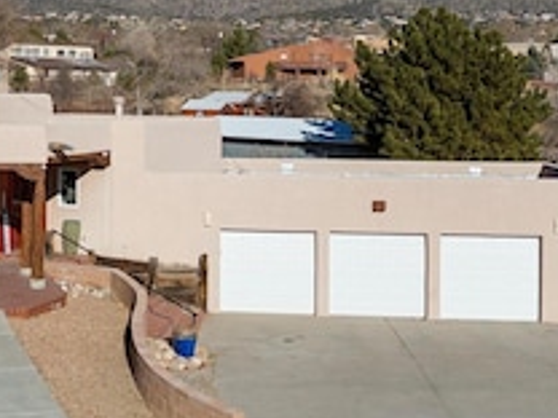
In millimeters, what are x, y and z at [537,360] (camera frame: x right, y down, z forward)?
(3978, 2325, 17946)

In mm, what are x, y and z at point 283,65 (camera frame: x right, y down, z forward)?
(216, -9454, 71455)

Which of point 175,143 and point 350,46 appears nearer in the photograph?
point 175,143

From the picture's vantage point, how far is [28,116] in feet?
66.8

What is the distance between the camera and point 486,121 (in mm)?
33392

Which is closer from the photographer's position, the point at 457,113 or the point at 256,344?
the point at 256,344

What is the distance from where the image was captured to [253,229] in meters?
20.1

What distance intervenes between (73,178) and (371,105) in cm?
1529

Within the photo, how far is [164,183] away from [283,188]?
8.45ft

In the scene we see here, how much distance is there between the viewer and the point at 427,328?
19.8 m

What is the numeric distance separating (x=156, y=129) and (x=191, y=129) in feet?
3.57

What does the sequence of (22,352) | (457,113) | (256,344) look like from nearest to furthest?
1. (22,352)
2. (256,344)
3. (457,113)

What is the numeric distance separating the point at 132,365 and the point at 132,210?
7.92 m

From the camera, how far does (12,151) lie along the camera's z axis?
56.9 ft

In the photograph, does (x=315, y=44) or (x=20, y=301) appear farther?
(x=315, y=44)

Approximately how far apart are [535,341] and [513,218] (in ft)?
7.91

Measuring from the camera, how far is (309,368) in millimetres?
16670

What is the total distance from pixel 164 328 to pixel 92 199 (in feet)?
17.8

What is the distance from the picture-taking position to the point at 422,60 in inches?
1349

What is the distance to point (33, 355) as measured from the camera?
14.3 metres

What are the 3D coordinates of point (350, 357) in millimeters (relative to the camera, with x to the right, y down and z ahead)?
(1060, 2290, 17477)

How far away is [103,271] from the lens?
60.6ft

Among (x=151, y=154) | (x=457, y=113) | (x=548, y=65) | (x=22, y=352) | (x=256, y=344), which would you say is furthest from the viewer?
(x=548, y=65)
